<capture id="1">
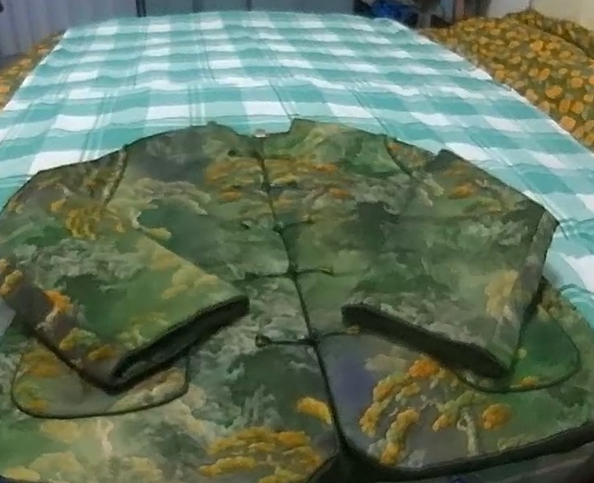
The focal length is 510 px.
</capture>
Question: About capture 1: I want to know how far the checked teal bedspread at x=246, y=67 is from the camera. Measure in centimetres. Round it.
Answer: 118 cm.

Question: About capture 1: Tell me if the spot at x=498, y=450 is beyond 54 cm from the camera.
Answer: Nope.

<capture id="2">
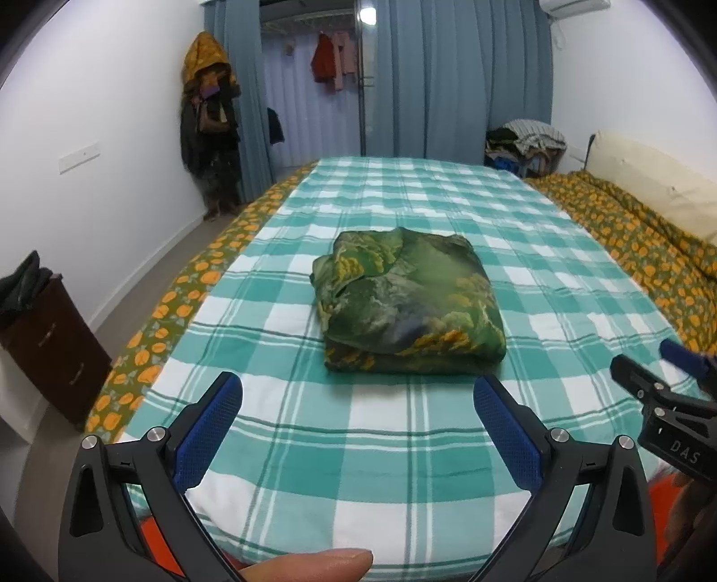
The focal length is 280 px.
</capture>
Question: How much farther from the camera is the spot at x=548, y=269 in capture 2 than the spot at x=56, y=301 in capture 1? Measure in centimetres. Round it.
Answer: 19 cm.

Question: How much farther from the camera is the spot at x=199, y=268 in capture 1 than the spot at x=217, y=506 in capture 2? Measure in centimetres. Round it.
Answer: 23 cm.

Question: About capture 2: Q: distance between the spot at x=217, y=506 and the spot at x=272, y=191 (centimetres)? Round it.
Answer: 111 cm.

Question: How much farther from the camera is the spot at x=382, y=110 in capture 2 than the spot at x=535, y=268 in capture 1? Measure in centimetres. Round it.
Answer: 152 cm.

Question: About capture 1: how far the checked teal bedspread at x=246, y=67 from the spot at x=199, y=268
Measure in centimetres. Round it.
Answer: 86 cm.

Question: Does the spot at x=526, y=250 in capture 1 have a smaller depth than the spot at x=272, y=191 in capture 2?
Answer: Yep.

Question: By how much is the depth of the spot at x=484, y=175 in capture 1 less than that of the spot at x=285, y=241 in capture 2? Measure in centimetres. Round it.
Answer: 10 cm.

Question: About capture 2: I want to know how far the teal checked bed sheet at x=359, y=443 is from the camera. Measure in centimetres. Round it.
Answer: 29 cm.

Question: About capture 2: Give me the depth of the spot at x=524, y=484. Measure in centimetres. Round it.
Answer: 6 cm.

